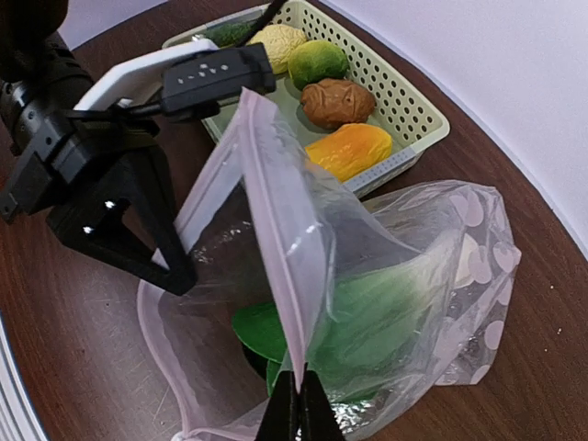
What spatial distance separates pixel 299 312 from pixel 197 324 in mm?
229

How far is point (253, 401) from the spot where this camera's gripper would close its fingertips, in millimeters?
202

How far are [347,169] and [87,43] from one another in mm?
584

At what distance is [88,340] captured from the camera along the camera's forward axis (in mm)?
262

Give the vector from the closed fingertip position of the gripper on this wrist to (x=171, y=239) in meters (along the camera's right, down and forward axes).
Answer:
(-0.065, -0.044, 0.055)

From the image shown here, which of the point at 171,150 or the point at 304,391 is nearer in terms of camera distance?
the point at 304,391

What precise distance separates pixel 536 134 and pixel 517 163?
5.6 centimetres

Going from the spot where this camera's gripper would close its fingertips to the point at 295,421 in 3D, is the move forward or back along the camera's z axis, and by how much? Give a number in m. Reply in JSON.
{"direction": "back", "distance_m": 0.021}

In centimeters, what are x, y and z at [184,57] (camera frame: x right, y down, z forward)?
(-5.1, -7.1, 11.9)

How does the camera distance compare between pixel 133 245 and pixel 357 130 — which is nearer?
pixel 133 245

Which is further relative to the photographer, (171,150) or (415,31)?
(415,31)

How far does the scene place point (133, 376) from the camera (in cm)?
25.3

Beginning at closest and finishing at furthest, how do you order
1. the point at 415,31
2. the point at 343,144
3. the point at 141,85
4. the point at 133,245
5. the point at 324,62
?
the point at 141,85, the point at 133,245, the point at 343,144, the point at 324,62, the point at 415,31

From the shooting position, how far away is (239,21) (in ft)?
1.153

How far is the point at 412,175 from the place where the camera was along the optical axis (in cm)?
35.4

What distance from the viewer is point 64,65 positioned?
0.407 ft

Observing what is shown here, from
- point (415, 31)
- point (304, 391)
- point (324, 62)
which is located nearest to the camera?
point (304, 391)

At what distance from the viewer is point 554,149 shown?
330mm

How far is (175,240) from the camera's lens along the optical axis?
5.87 inches

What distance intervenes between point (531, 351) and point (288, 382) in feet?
1.161

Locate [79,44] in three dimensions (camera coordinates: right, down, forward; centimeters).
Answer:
(-45.0, -35.8, 46.0)

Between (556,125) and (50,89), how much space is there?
0.519 m

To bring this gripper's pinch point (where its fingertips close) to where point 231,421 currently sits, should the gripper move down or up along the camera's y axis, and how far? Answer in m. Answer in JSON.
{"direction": "down", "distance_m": 0.133}

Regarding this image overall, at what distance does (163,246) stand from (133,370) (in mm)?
199

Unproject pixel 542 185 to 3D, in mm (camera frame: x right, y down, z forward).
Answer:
(374, -51, 375)

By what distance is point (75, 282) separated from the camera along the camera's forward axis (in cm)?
28.5

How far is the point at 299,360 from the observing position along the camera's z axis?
83mm
